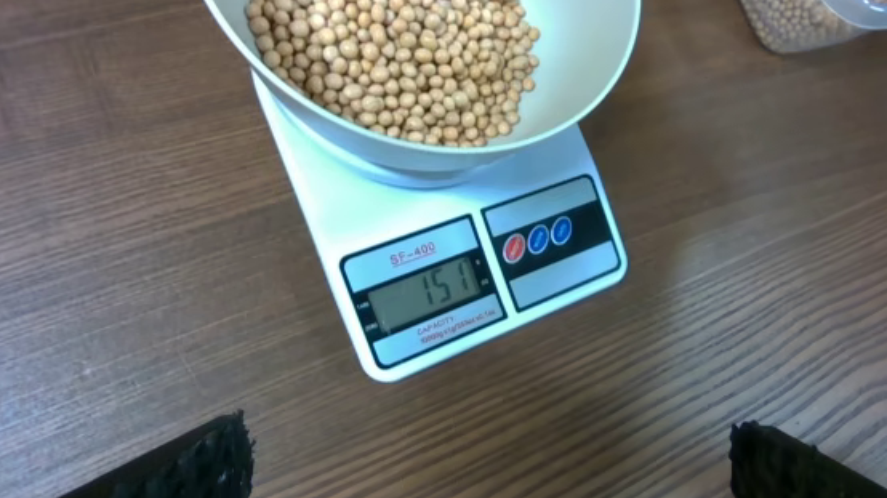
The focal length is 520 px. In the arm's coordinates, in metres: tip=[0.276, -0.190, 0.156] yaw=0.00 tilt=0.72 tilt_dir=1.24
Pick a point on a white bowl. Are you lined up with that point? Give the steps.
White bowl: at (583, 7)
Going straight down, the gripper lands at: (404, 404)
Offset right in the picture ≈ 0.064 m
Offset up in the picture ≈ 0.180 m
Picture right, in the arm's axes = (cos(yaw), sin(yaw)) = (cos(0.00), sin(0.00)) = (1.000, 0.000)
Picture up, in the arm's axes = (-sin(yaw), cos(yaw)) = (0.000, 1.000)
Move = offset right × picture right + offset up × picture up = 0.064 × (1.000, 0.000) + 0.180 × (0.000, 1.000) = (0.064, 0.180) m
Target = tip + move = (0.276, -0.190) + (0.064, 0.180) = (0.340, -0.010) m
Distance to move = √(0.064² + 0.180²) = 0.191 m
Lined up (within 0.02 m)? 0.191 ≥ 0.02, so no
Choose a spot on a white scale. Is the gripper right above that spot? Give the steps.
White scale: at (458, 260)
Going straight down, the gripper lands at: (404, 404)
Offset right in the picture ≈ 0.021 m
Offset up in the picture ≈ 0.070 m
Picture right, in the arm's axes = (cos(yaw), sin(yaw)) = (cos(0.00), sin(0.00)) = (1.000, 0.000)
Picture up, in the arm's axes = (-sin(yaw), cos(yaw)) = (0.000, 1.000)
Move = offset right × picture right + offset up × picture up = 0.021 × (1.000, 0.000) + 0.070 × (0.000, 1.000) = (0.021, 0.070) m
Target = tip + move = (0.276, -0.190) + (0.021, 0.070) = (0.297, -0.120) m
Distance to move = √(0.021² + 0.070²) = 0.073 m
Lined up (within 0.02 m)? 0.073 ≥ 0.02, so no
